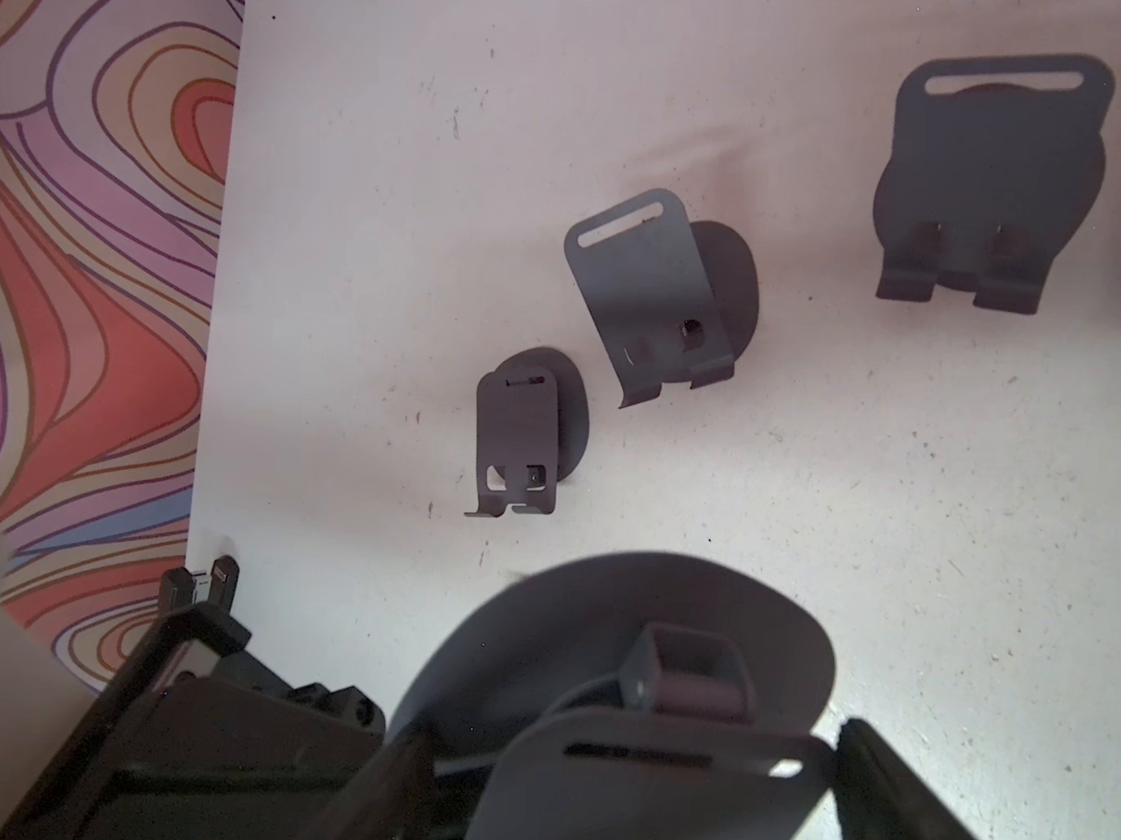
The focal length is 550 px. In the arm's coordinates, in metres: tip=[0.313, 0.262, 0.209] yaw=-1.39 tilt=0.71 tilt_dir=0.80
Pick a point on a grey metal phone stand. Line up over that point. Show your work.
Grey metal phone stand: at (987, 188)
Spot straight below the gripper: (821, 586)
Error right in the image ≈ 0.071 m
Error up in the image ≈ 0.145 m
Image right, in the arm's axes = (cos(yaw), sin(yaw)) = (cos(-1.39), sin(-1.39)) = (0.180, -0.984)
Image up, in the arm's axes = (-sin(yaw), cos(yaw)) = (0.984, 0.180)
Move = error right × image right + error up × image up = 0.071 × (0.180, -0.984) + 0.145 × (0.984, 0.180) = (0.155, -0.044) m
Target = tip + move = (0.313, 0.262) + (0.155, -0.044) = (0.468, 0.218) m
Length of the move = √(0.155² + (-0.044)²) = 0.161 m
Lined up before the move (within 0.02 m)? 0.161 ≥ 0.02, so no
